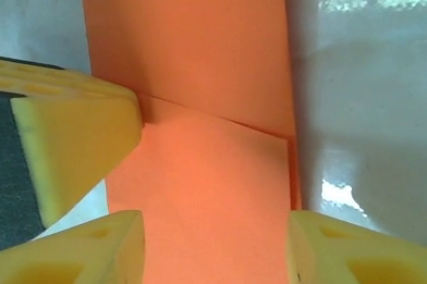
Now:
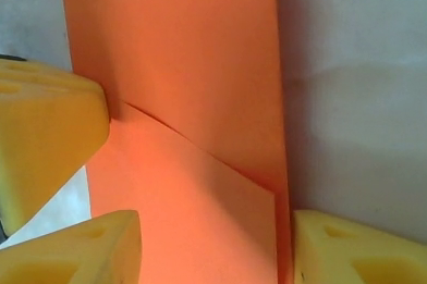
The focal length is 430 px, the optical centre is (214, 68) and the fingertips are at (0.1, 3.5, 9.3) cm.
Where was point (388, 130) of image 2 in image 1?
[375, 94]
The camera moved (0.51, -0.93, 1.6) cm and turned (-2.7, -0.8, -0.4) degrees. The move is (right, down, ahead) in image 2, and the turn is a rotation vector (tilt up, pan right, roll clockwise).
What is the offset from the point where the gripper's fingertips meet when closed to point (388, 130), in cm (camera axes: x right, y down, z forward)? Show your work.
In image 1: (375, 94)
Lens distortion: small
With the camera's turn undone = (375, 94) rotated by (2.7, 0.8, 0.4) degrees = (381, 75)
Disparity in y = 75 - 130 = -55 px
Pixels from centre = 75 - 68 = 7 px
Depth = (focal length × move down - pixels from centre × move ahead) / disparity = (430 × (-0.93) - 7 × 1.6) / (-55) = (-399.9 - 11.2) / (-55) = -411.1 / (-55) = 7.5 cm
Right of the camera = (x - centre x) × depth / focal length = (388 - 214) × 7.5 / 430 = 3.0 cm
Down from the camera = (y - centre y) × depth / focal length = (130 - 68) × 7.5 / 430 = 1.1 cm
From the fingertips = (right, down, depth) - fingertips = (3.0, 1.1, 7.5) - (0.1, 3.5, 9.3) = (2.9, -2.4, -1.8) cm
Would the fingertips close on that exact spot? no
